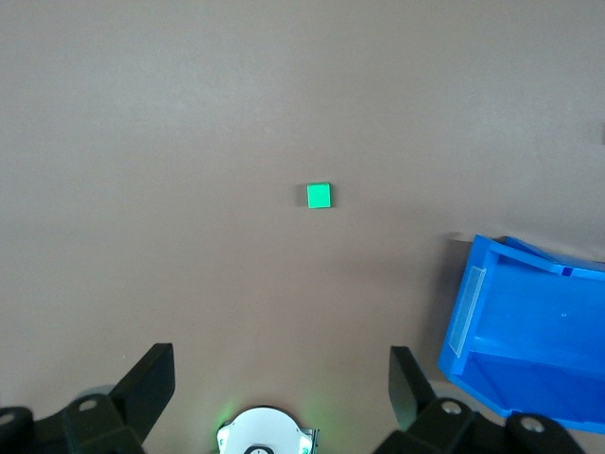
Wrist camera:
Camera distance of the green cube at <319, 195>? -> 57.1 centimeters
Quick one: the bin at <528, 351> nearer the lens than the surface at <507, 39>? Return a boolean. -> false
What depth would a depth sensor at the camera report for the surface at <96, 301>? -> 66.2 centimeters
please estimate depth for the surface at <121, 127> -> 59.1 centimeters
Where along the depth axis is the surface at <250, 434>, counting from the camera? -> 69.6 centimeters
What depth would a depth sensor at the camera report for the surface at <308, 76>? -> 56.2 centimeters
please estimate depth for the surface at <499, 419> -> 67.4 centimeters
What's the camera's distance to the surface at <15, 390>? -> 71.2 centimeters
